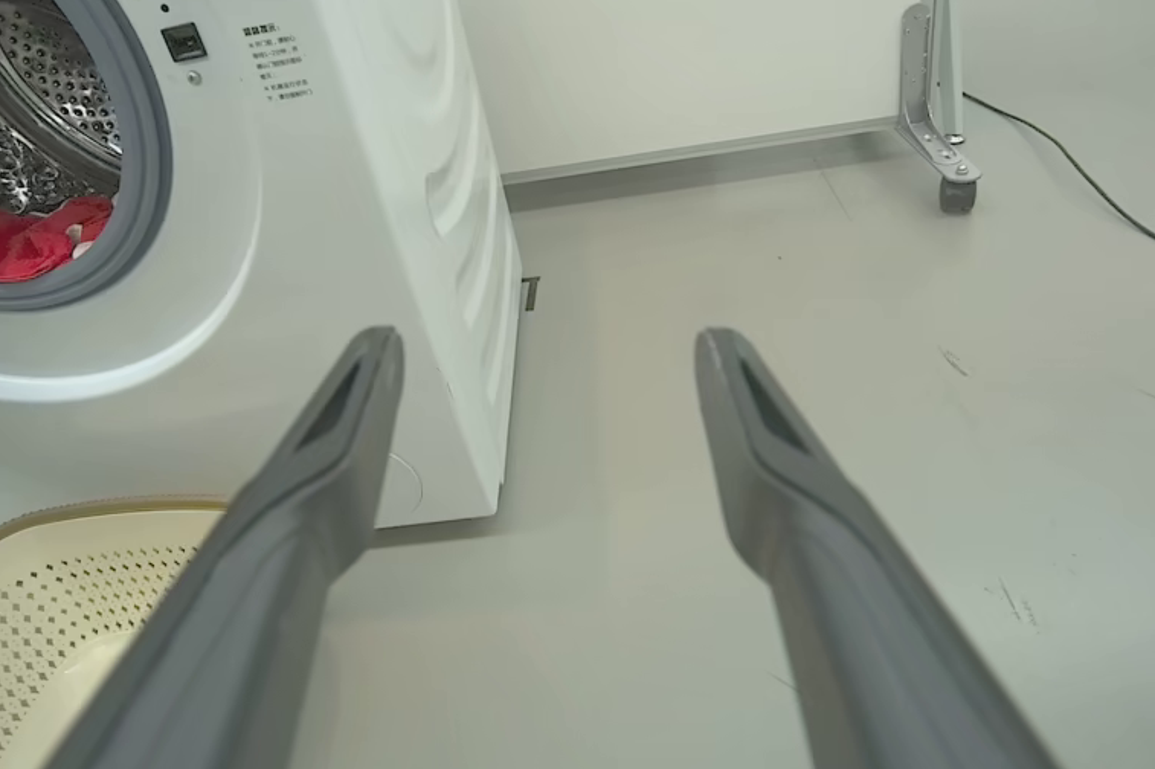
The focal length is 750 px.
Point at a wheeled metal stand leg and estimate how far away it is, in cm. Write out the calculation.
Location: (929, 142)
Edges: (902, 28), (956, 212)
Span in pixels = √((956 − 902)² + (212 − 28)²) = 192 px
True span ≈ 24.5 cm
Depth = focal length × true span ÷ span in pixels = 750 × 24.5 ÷ 192 = 95.7 cm
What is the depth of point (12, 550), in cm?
56.3
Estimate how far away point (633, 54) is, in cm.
96.9
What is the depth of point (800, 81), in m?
0.982
